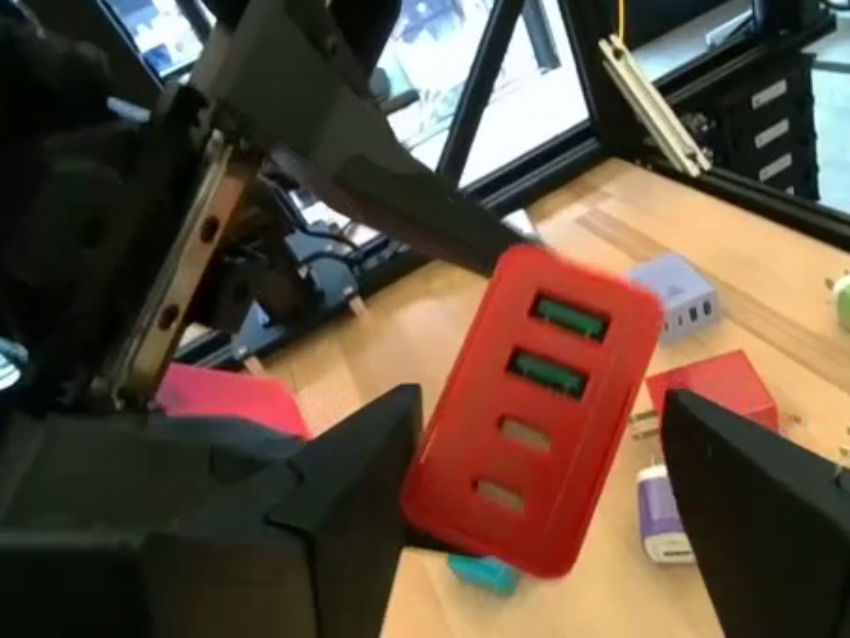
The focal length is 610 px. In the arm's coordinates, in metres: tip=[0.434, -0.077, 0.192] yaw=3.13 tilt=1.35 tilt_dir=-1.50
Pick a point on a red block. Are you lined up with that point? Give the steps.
Red block: at (533, 404)
Where the gripper would land, going straight down: (540, 412)
Error right in the image ≈ 0.002 m
Error up in the image ≈ -0.014 m
Image right, in the arm's axes = (cos(yaw), sin(yaw)) = (cos(3.13), sin(3.13)) = (-1.000, 0.012)
Image up, in the arm's axes = (-sin(yaw), cos(yaw)) = (-0.012, -1.000)
Move = error right × image right + error up × image up = 0.002 × (-1.000, 0.012) + (-0.014) × (-0.012, -1.000) = (-0.002, 0.014) m
New position = tip + move = (0.434, -0.077) + (-0.002, 0.014) = (0.432, -0.063) m
Distance to move = √((-0.002)² + 0.014²) = 0.014 m
Lined up (within 0.02 m)? 0.014 < 0.02, so yes
